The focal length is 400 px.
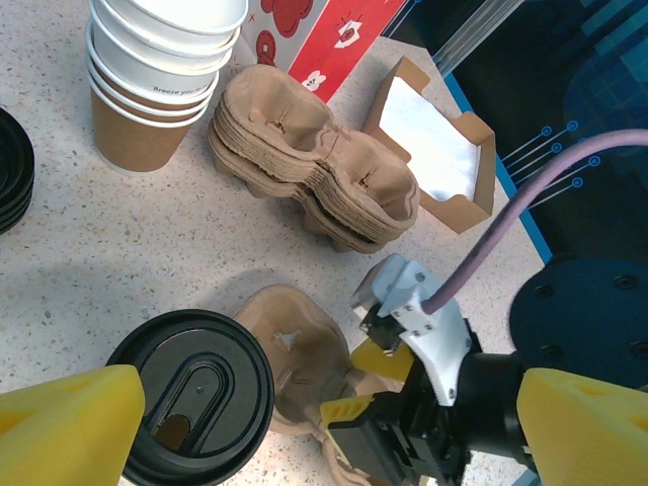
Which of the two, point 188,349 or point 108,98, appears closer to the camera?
point 188,349

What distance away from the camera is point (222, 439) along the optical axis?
18.9 centimetres

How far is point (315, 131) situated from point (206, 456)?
1.004 ft

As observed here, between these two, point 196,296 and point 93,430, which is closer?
point 93,430

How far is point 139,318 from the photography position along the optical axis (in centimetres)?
30.5

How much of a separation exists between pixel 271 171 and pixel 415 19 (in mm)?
561

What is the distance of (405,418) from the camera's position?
0.728ft

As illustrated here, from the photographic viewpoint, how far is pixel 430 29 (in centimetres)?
76.7

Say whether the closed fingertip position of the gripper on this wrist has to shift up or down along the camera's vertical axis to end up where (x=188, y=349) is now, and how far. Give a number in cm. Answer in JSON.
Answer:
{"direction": "down", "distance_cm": 2.0}

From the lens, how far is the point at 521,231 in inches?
27.26

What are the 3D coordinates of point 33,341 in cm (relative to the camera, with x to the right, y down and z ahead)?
(-19.7, 6.7, 26.4)

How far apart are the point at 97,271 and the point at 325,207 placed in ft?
0.640

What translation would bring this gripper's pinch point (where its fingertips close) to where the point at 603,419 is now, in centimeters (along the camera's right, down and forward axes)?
(4.6, -0.4, -2.7)

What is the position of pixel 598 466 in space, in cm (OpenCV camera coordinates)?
(4.7, 3.9, 6.7)

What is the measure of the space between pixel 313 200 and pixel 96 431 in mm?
315

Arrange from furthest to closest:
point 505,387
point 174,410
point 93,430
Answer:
point 505,387, point 174,410, point 93,430

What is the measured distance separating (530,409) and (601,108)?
0.745 metres

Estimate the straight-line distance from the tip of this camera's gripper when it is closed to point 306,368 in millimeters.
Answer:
268

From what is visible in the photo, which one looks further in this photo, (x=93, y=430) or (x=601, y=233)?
(x=601, y=233)

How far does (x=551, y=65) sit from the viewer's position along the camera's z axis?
70.1 cm

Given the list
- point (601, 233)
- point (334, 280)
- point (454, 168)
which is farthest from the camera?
point (601, 233)

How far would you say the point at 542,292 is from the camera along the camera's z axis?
0.170 meters

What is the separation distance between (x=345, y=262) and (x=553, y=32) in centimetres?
60.4

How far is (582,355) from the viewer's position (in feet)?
0.483

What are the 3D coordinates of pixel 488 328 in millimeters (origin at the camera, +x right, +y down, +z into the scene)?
(221, 115, 526)

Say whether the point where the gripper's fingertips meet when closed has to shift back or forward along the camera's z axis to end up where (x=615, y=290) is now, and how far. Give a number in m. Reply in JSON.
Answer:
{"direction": "forward", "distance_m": 0.059}

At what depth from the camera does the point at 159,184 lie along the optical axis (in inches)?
14.30
